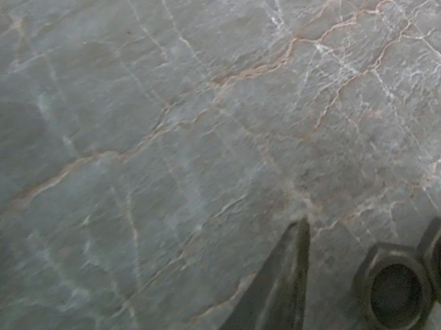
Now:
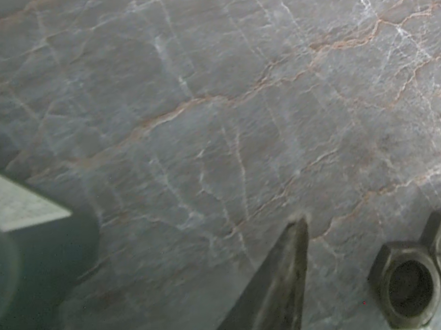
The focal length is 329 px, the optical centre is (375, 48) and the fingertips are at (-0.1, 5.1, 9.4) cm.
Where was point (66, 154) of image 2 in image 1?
out of view
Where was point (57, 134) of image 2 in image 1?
out of view
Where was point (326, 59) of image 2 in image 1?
[231, 93]
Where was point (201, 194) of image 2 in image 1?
[86, 267]
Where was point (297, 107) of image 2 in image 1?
[198, 152]
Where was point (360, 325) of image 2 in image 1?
out of view
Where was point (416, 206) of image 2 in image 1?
[344, 251]
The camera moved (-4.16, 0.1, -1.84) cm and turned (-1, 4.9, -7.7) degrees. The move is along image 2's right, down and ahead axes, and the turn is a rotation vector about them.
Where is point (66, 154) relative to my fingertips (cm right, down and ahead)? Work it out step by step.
In image 1: out of view, so can't triangulate
Depth ≈ 9.9 cm
Right of the camera ≈ -9.4 cm
Down from the camera ≈ 3.0 cm
Offset = (right, down, depth) − fingertips = (-9.4, 3.0, 9.9) − (-0.1, 5.1, 9.4) = (-9.3, -2.1, 0.5) cm
Would the fingertips close on that exact spot? no
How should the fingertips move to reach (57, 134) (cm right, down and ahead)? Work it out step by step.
In image 1: out of view, so can't triangulate
Depth ≈ 10.0 cm
Right of the camera = (x − centre x) × depth / focal length = (57 − 375) × 10.0 / 329 = -9.7 cm
Down from the camera = (y − centre y) × depth / focal length = (134 − 48) × 10.0 / 329 = 2.6 cm
Offset = (right, down, depth) − fingertips = (-9.7, 2.6, 10.0) − (-0.1, 5.1, 9.4) = (-9.6, -2.5, 0.6) cm
Would the fingertips close on that exact spot? no
